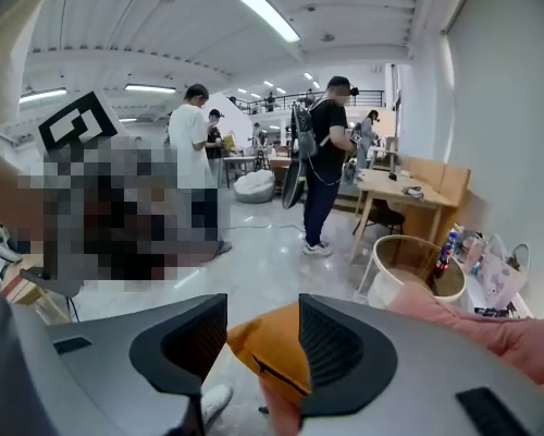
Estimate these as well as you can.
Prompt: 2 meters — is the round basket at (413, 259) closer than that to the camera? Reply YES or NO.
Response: YES

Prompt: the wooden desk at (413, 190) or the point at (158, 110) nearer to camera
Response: The wooden desk at (413, 190).

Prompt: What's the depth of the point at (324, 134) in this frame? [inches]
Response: 43 inches or so.

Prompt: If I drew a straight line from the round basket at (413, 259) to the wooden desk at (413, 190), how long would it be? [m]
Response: About 0.65 meters apart.

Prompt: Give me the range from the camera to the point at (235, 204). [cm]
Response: Looks like 295 centimeters.

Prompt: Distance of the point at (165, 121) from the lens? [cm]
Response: It's about 461 centimeters away.

